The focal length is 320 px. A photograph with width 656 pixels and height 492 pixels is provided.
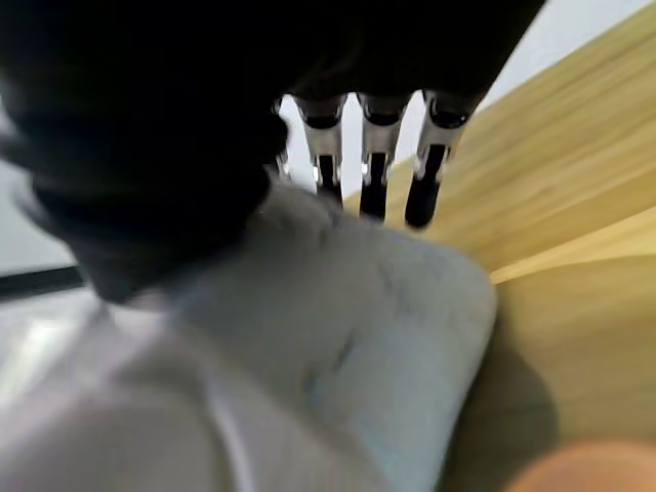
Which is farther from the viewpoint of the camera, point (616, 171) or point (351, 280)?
point (616, 171)

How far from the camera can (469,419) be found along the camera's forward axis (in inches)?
3.11

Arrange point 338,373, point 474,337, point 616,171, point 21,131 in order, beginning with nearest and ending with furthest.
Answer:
point 21,131, point 338,373, point 474,337, point 616,171

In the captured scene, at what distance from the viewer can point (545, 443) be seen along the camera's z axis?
6.4 centimetres

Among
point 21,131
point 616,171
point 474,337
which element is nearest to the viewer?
point 21,131

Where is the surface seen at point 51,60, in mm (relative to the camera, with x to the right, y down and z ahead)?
(-34, -26, 42)

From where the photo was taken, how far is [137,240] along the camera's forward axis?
0.197 feet

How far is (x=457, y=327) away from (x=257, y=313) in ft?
0.192

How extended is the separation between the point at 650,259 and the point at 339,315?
0.105m

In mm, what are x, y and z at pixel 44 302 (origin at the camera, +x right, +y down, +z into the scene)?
(-232, 36, 285)

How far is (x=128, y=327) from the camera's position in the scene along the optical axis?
64mm

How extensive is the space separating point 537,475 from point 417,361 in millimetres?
37

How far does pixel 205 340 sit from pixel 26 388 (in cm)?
2.7

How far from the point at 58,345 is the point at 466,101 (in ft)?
0.331

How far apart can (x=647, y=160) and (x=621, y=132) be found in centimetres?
1.5

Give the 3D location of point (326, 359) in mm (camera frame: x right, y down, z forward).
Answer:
(3, 21, 71)

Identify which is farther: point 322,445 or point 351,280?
point 351,280

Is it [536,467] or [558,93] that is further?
[558,93]

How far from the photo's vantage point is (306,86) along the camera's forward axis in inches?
2.40

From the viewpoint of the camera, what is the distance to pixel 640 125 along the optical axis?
5.03 inches

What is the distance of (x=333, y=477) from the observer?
0.201 ft

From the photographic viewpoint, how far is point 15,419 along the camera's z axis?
47 mm

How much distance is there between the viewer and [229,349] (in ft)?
0.205
